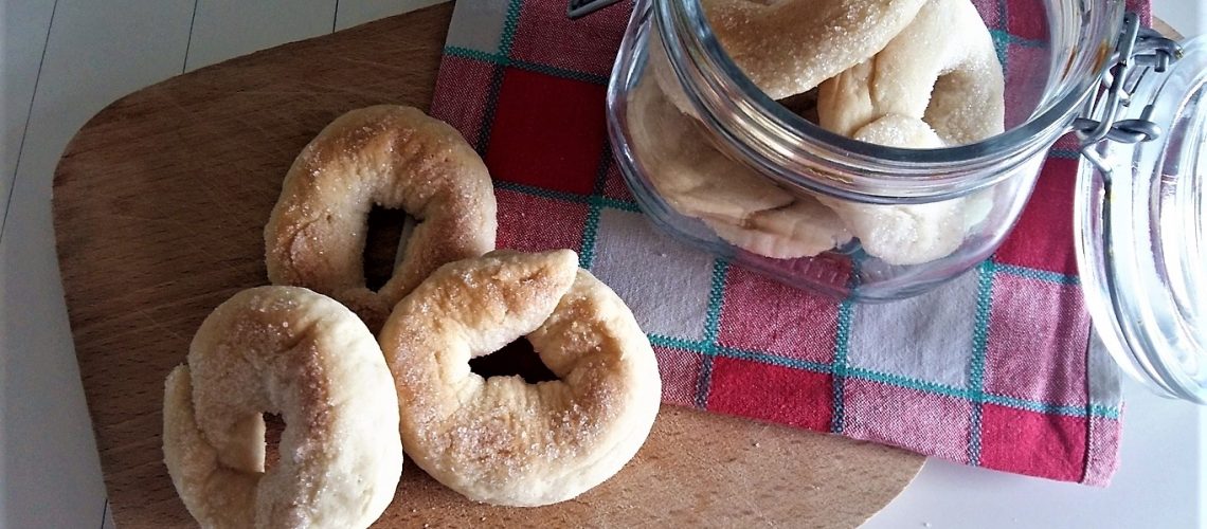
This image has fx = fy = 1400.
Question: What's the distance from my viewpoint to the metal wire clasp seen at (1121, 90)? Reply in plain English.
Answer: Its depth is about 36.3 cm.

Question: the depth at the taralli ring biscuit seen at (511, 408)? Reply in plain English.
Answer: It's about 36.5 cm away.

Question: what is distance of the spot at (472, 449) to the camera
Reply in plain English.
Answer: About 36.0 cm from the camera.

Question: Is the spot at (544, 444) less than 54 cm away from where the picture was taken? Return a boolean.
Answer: True

